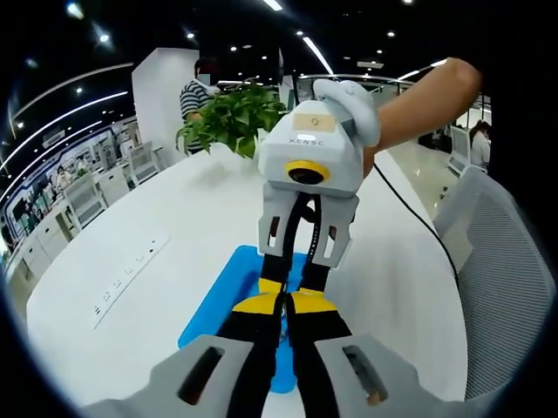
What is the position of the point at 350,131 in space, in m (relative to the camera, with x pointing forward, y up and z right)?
(0.107, 0.051, 0.044)

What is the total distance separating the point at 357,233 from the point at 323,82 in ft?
0.924

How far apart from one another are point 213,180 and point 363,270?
56.7cm

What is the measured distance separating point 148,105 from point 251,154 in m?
3.134

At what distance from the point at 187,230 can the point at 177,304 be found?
0.199 metres

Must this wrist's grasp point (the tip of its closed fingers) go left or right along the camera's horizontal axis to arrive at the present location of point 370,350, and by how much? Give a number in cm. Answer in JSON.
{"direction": "right", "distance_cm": 2.7}

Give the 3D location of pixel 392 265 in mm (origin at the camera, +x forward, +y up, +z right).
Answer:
(250, -88, 176)

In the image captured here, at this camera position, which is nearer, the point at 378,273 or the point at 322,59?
the point at 378,273

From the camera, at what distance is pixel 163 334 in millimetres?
175

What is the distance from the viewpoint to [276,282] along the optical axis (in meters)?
0.148

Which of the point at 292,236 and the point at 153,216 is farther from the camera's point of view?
the point at 153,216

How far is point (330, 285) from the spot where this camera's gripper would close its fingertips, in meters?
0.149

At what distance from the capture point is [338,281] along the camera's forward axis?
245mm

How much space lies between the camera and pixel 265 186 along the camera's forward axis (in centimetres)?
16.6

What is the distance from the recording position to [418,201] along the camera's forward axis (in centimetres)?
38.9

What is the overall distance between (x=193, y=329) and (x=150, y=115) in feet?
11.359

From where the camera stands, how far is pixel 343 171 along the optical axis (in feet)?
0.347

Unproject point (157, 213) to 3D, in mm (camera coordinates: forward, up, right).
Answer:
(470, -10, -385)

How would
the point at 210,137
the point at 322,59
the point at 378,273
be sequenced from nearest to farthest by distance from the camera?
the point at 378,273, the point at 210,137, the point at 322,59

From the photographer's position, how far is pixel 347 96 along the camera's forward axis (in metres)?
0.095

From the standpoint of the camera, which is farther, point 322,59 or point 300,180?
point 322,59

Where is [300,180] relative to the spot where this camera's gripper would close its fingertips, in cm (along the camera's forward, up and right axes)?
(0.4, 7.8, 0.8)

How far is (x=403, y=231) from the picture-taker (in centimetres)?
31.0

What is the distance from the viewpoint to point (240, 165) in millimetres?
745

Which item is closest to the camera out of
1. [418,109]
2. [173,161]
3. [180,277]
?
[418,109]

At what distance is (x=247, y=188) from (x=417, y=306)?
0.501m

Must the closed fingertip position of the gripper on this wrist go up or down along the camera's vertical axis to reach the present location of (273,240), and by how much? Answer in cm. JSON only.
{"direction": "up", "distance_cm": 3.2}
